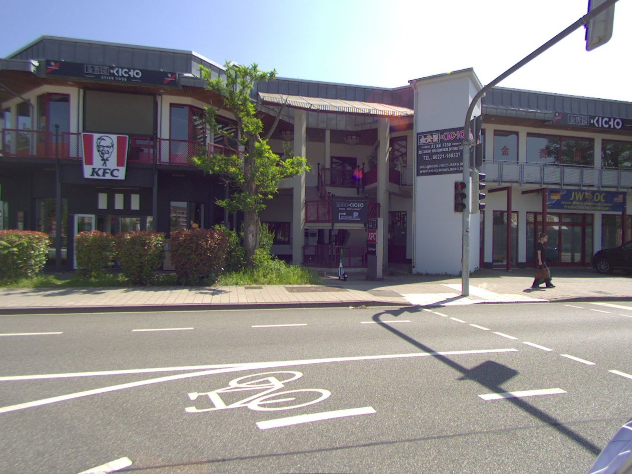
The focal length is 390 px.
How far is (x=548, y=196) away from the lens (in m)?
18.5

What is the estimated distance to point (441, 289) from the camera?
11427 millimetres

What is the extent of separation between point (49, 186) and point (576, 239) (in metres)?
25.0

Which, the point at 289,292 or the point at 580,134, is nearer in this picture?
the point at 289,292

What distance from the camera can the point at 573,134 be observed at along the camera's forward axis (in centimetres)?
2061

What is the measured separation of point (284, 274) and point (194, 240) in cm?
287

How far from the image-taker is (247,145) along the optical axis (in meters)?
13.1

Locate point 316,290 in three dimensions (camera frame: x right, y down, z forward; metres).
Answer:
(0.01, 1.38, 10.54)

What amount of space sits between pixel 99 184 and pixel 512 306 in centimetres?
1409

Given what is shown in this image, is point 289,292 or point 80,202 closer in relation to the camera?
point 289,292

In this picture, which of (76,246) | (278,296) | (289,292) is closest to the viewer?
(278,296)

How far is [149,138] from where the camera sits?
14.6 metres

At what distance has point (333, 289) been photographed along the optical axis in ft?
35.2

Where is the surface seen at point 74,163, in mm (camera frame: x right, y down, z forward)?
(-8667, -2532, 14135)

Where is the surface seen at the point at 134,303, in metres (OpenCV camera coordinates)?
(-3.83, 1.36, 8.36)

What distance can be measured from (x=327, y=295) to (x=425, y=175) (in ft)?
27.3

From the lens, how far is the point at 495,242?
19773 millimetres

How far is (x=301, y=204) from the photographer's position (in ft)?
56.6

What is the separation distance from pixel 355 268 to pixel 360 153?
10343 millimetres

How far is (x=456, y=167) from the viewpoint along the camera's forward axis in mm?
15243

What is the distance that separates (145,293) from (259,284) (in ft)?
10.4

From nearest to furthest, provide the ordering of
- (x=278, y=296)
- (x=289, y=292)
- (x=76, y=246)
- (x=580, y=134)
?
(x=278, y=296) < (x=289, y=292) < (x=76, y=246) < (x=580, y=134)

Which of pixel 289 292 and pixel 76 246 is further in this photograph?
pixel 76 246
